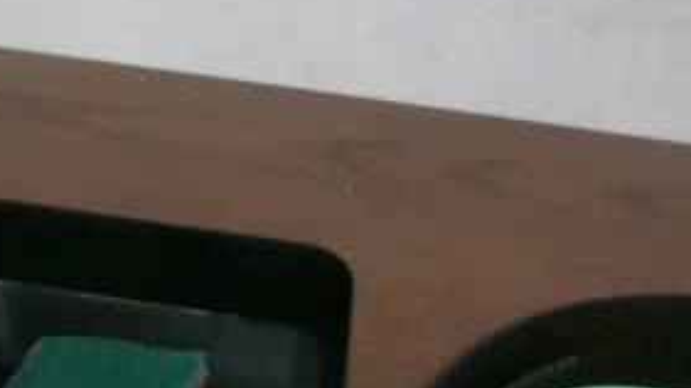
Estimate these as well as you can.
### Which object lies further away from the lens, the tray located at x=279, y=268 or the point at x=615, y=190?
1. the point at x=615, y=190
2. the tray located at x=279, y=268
1

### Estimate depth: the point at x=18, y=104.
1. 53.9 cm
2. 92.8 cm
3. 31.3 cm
1

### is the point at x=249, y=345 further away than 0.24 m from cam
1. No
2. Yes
2

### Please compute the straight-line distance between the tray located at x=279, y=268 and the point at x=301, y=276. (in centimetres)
1.1 cm

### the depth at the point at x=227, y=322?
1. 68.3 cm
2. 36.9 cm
2

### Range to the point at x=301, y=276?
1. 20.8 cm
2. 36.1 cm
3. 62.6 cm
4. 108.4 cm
2

